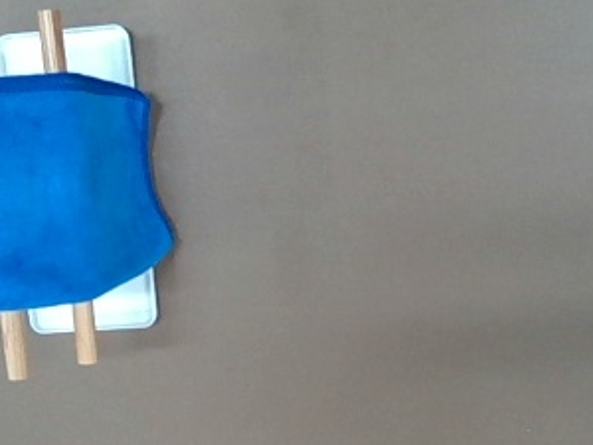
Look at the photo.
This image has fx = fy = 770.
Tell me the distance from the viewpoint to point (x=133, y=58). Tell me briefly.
Looks like 60.8 cm.
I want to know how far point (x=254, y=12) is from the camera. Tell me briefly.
Point (x=254, y=12) sits about 60.5 cm away.
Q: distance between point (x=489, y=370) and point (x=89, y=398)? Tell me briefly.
I get 33.5 cm.
